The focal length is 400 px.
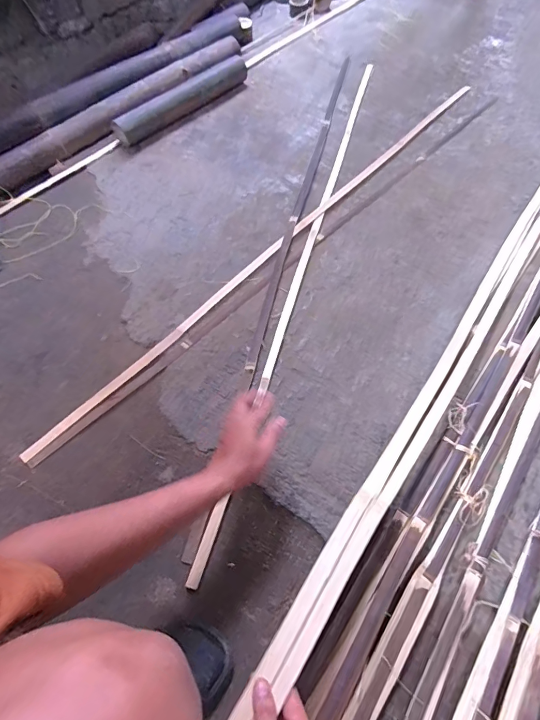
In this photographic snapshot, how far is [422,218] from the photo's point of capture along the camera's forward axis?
95.5cm

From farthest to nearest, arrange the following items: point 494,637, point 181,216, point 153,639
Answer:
1. point 181,216
2. point 494,637
3. point 153,639

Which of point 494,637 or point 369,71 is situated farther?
point 369,71

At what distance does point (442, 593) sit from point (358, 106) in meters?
1.225

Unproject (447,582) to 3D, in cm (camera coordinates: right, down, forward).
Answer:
(25.3, 31.7, 57.7)

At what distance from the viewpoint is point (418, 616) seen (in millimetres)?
549

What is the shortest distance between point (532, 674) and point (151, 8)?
1.864m

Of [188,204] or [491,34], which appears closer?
[188,204]

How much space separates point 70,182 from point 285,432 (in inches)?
35.25

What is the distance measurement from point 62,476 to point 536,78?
1682 mm

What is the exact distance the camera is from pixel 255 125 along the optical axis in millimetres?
1169

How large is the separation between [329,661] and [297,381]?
0.419 meters

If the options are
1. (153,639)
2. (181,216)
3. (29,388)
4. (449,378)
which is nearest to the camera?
(153,639)

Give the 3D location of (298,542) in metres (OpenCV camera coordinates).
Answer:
(0.044, 0.277, 0.615)

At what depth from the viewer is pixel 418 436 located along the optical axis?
2.059 ft

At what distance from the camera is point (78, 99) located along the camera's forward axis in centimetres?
107.0

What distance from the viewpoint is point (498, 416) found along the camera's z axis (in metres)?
0.686

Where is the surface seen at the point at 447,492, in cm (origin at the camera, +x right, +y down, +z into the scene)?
(27.4, 20.4, 62.3)

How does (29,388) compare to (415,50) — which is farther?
(415,50)

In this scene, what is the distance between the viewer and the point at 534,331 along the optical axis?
0.763 metres

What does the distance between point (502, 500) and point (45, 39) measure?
154.2 cm

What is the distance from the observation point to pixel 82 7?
1.146 meters

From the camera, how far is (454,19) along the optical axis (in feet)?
4.627
